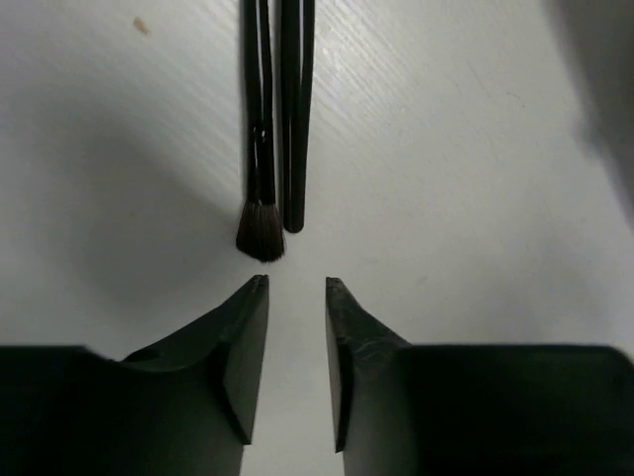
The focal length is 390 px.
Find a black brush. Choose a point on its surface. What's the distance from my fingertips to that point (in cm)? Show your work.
Where the fingertips would meet: pixel (295, 285), depth ≈ 14.9 cm
Black brush: pixel (291, 173), depth ≈ 18.5 cm
Ahead = object depth - fingertip depth = 18.5 - 14.9 = 3.6 cm
Right of the fingertips ≈ -0.3 cm
Down from the fingertips ≈ -4.9 cm
Total distance = √(ahead² + right² + down²) = √(3.6² + (-0.3)² + (-4.9)²) = 6.1 cm
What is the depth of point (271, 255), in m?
0.200
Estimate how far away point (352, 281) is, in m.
0.232
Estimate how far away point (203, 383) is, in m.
0.065
